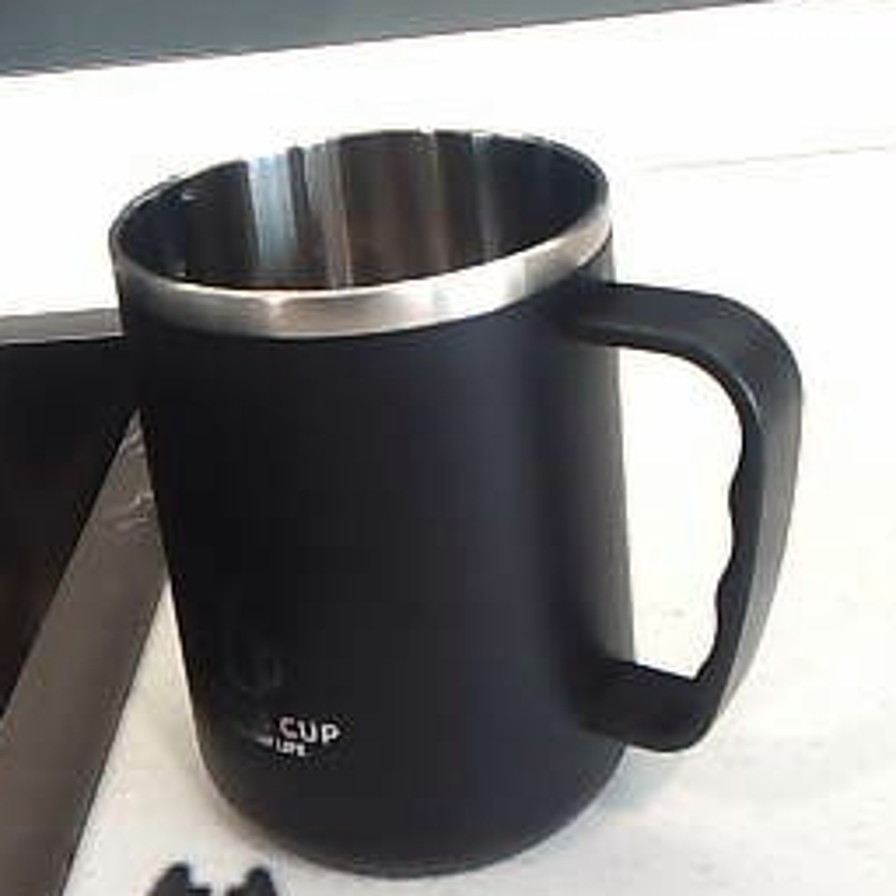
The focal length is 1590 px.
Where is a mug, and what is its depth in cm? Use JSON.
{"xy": [365, 320], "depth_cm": 23.0}
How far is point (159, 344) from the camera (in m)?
0.246
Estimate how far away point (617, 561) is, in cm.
27.3
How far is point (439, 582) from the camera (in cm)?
24.7
